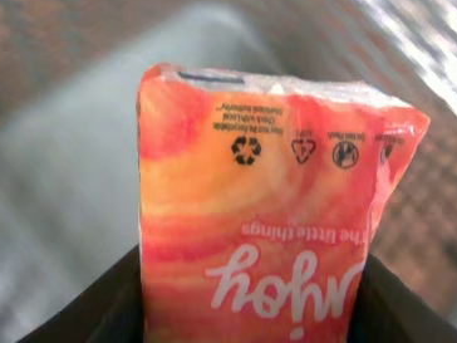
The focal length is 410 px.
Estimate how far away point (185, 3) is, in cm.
40.8
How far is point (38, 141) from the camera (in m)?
0.343
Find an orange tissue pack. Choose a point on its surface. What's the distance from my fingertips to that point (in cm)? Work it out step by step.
Where the fingertips would meet: pixel (240, 262), depth ≈ 9.5 cm
Orange tissue pack: pixel (275, 153), depth ≈ 6.8 cm
Ahead = object depth - fingertip depth = 6.8 - 9.5 = -2.7 cm
Right of the fingertips ≈ 0.6 cm
Down from the fingertips ≈ -2.8 cm
Straight-line distance = sqrt(ahead^2 + right^2 + down^2) = sqrt((-2.7)^2 + 0.6^2 + (-2.8)^2) = 3.9 cm
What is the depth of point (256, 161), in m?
0.068
